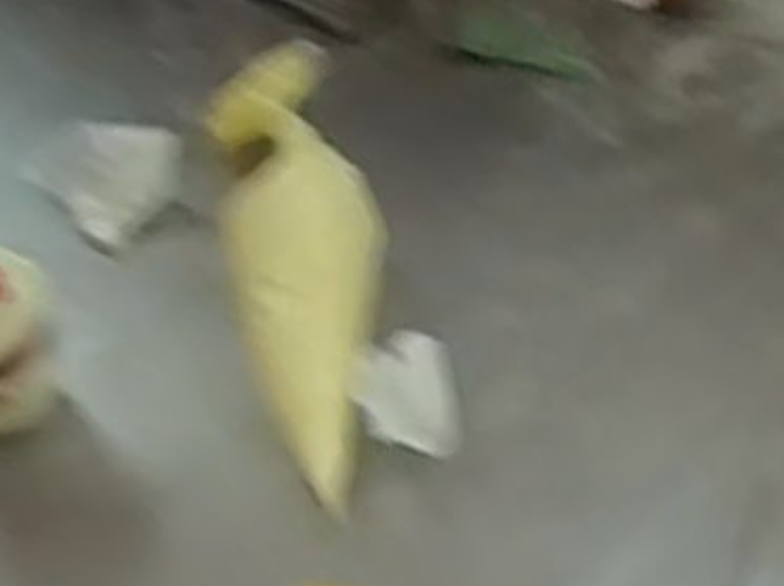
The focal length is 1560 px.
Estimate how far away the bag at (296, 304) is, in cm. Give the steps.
Endpoints: (259, 55), (345, 511)
True span: about 27.7 cm
Span in the image = sqrt((345 - 259)^2 + (511 - 55)^2) = 464 px
Depth = focal length * true span / span in the image = 1560 * 27.7 / 464 = 93.1 cm
